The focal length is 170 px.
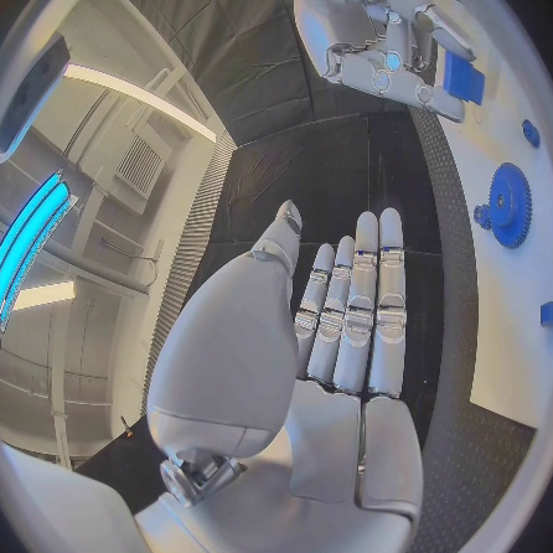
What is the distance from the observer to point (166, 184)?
6.059ft

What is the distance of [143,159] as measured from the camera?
1453mm

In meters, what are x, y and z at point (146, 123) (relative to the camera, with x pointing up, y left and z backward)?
(1.438, 1.481, -1.288)

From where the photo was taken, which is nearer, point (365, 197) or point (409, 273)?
point (409, 273)

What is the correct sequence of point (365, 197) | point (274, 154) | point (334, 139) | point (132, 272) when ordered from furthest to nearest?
point (132, 272) → point (274, 154) → point (334, 139) → point (365, 197)

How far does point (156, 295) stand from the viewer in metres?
1.377

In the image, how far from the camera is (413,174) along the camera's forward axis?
1.988 feet

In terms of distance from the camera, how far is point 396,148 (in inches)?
26.32

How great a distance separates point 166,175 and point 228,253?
173.2 cm

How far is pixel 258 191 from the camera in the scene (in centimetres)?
103.4

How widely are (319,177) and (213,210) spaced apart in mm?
867

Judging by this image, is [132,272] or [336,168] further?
[132,272]

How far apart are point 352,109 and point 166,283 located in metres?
1.853

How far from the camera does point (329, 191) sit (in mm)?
799

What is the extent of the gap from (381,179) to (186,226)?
1557 mm

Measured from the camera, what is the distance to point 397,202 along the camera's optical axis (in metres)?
0.626

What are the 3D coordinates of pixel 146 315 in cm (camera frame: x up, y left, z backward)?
(-30.7, 129.6, -136.6)

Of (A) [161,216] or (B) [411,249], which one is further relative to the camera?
(A) [161,216]

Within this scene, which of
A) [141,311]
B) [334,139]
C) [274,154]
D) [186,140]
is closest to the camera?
[334,139]

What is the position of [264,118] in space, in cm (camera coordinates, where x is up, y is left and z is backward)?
(95.6, 8.3, -106.0)

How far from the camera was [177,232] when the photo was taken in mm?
1475

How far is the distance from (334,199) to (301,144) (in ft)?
1.463

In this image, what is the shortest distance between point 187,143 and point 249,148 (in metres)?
1.547
